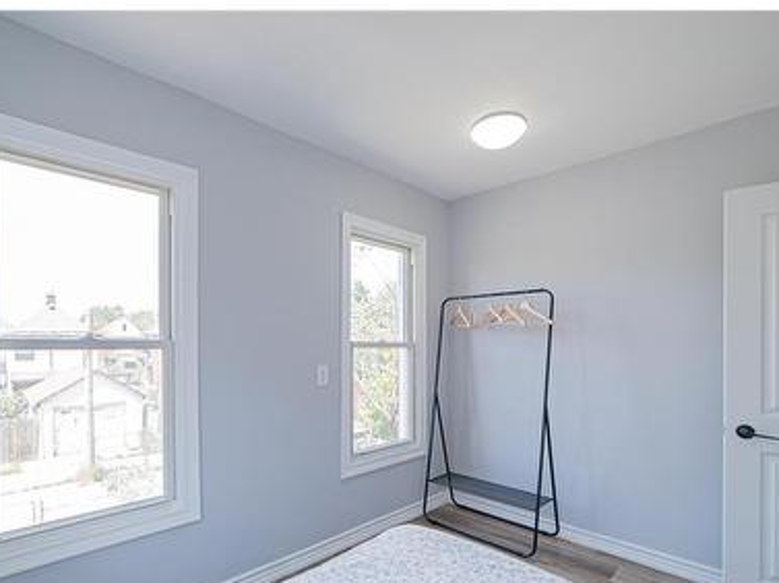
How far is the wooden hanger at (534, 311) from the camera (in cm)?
287.7
